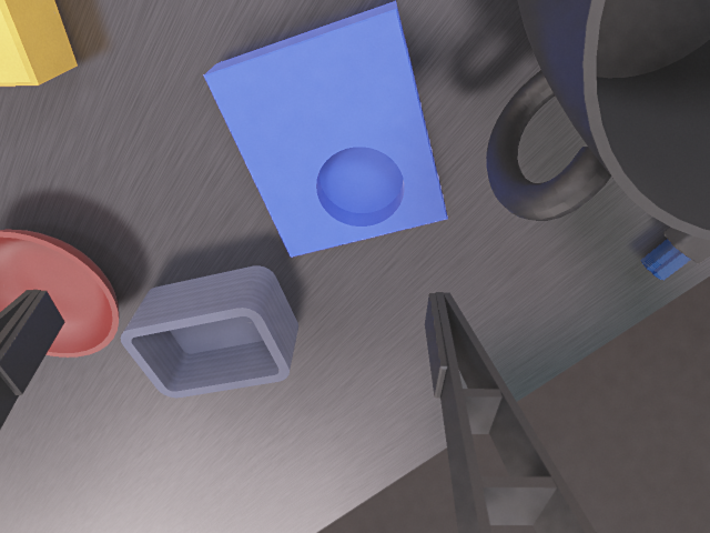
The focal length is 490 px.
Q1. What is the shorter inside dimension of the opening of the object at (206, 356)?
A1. 4.0 cm

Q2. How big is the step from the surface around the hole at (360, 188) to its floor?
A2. 1.1 cm

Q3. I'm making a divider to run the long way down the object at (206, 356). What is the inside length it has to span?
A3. 6.4 cm

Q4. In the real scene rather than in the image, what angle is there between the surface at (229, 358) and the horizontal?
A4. 90 degrees

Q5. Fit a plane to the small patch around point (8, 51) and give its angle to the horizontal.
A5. 0 degrees

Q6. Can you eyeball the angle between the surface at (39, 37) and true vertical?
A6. 0 degrees

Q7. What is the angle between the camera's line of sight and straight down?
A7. 36 degrees

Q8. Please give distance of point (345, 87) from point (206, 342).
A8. 16.4 cm

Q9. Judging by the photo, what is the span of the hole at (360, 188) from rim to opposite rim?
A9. 3.6 cm

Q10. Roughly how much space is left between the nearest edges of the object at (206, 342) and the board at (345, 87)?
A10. 2.5 cm

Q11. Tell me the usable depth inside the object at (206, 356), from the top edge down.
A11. 2.7 cm

